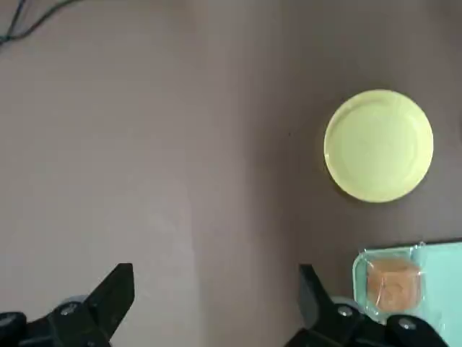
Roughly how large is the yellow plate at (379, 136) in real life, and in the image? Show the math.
Real size ≈ 18.8 cm
Edges: (378, 90), (378, 202)
Apparent size = 202 − 90 = 112 px
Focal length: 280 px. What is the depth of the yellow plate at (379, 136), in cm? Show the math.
Distance from the camera = focal length × real size / apparent size = 280 × 18.8 / 112 = 47.0 cm
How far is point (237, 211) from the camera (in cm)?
48.7
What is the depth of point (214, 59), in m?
0.475
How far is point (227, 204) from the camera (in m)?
0.486
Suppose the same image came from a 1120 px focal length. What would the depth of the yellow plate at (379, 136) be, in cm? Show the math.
Distance from the camera = focal length × real size / apparent size = 1120 × 18.8 / 112 = 188.0 cm
